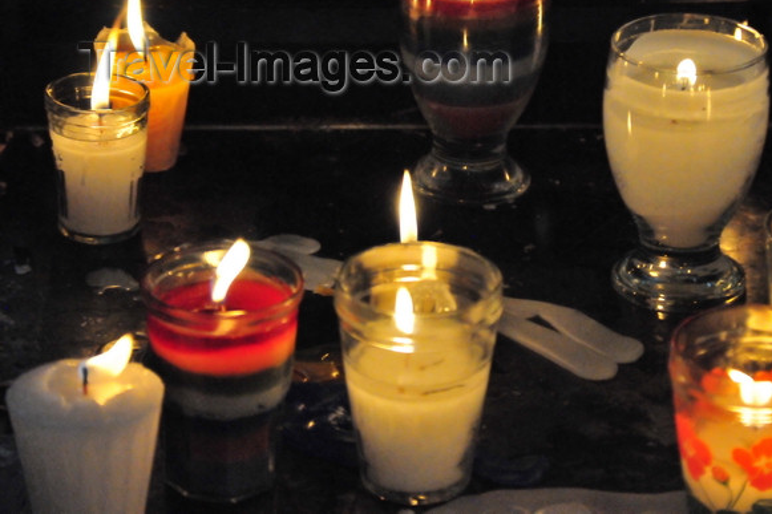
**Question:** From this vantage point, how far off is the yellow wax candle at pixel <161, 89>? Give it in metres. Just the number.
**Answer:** 1.29

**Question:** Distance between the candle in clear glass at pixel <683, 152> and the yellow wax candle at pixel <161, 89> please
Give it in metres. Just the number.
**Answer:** 0.29

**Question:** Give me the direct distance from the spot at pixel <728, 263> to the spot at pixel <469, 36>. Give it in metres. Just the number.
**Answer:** 0.17

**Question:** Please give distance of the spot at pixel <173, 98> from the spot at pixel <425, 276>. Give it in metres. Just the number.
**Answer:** 0.28

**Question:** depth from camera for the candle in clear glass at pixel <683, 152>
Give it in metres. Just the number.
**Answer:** 1.16

